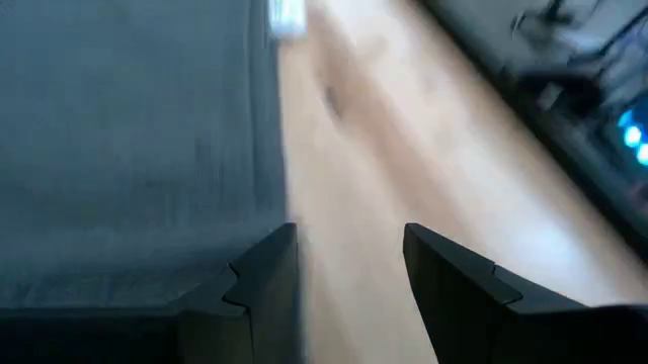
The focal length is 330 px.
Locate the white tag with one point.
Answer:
(287,15)

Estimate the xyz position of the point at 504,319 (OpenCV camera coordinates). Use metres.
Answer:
(0.032, 0.024, 0.057)

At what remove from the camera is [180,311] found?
0.115 feet

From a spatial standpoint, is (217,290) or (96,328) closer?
(96,328)

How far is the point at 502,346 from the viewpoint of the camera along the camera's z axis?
58mm

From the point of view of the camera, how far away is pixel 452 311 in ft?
0.25

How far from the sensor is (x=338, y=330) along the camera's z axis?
12.9 cm

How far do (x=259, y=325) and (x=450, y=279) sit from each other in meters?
0.04

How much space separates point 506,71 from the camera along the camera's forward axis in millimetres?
230

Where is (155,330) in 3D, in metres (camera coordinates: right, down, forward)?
(-0.018, 0.015, 0.034)

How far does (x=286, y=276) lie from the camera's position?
84 mm

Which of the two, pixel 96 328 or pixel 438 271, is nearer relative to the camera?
pixel 96 328

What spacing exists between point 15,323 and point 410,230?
8.9 cm

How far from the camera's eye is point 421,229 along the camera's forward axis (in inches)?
3.87

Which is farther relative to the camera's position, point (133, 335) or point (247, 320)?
point (247, 320)

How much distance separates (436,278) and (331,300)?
2.52 inches

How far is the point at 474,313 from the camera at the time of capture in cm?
6.6
